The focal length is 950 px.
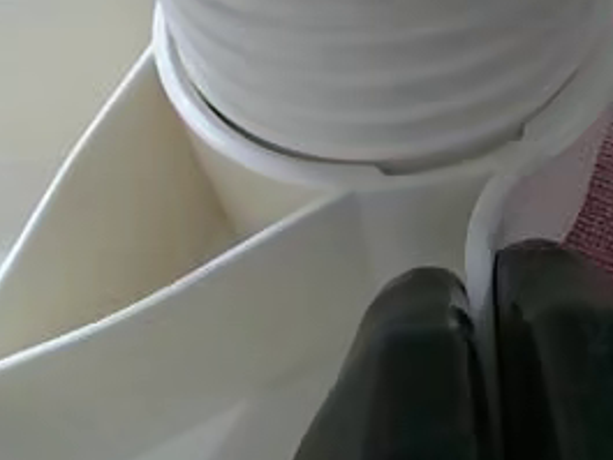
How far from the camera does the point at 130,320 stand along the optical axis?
121 mm

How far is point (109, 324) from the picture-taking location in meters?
0.12

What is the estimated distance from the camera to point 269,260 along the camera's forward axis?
4.61 inches

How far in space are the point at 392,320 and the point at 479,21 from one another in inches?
1.18

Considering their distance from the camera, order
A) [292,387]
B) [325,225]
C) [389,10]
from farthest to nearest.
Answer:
[292,387] > [325,225] > [389,10]

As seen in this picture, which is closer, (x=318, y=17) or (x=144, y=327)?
(x=318, y=17)

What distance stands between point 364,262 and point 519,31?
1.62 inches

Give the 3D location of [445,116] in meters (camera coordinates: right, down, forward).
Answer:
(0.015, -0.012, 0.098)

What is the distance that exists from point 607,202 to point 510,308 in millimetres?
68

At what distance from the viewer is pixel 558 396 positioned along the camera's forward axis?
67mm

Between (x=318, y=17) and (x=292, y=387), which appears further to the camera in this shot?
(x=292, y=387)

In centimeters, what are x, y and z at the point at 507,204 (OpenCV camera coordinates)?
(2.4, -0.3, 10.9)

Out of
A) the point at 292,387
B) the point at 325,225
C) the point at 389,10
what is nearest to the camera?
the point at 389,10

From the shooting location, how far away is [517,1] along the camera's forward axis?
0.289 feet

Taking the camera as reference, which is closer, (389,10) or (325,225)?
(389,10)

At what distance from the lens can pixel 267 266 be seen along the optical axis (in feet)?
0.39

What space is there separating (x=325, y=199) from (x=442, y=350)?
3.8 centimetres

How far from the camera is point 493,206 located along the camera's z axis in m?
0.10

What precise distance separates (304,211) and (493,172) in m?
0.02

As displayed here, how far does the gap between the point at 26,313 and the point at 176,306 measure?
28mm

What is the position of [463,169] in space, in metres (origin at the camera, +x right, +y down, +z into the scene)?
(0.018, -0.007, 0.107)

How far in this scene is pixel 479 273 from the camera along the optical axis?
0.10 m

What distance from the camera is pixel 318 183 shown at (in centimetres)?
10.8
